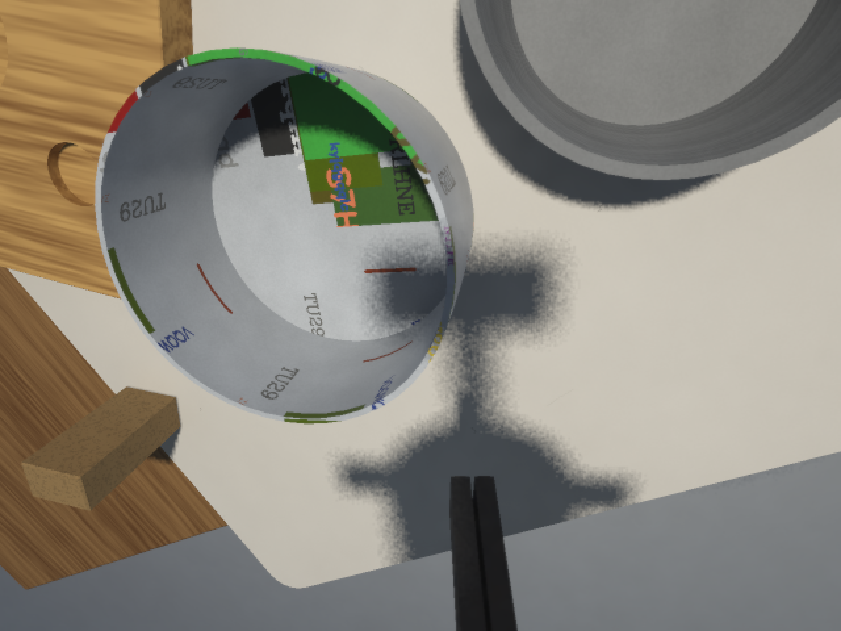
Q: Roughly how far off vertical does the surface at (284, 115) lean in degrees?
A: 90
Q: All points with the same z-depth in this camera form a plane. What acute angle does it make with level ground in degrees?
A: 28
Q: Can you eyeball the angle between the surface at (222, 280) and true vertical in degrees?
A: 3
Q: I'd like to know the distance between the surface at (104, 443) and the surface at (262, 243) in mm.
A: 107
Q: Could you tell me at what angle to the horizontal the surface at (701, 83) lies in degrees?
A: 0
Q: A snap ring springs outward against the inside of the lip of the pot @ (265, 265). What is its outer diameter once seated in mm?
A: 99
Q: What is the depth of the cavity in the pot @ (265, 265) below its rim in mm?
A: 50
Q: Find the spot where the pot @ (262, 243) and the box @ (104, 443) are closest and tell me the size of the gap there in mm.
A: 74
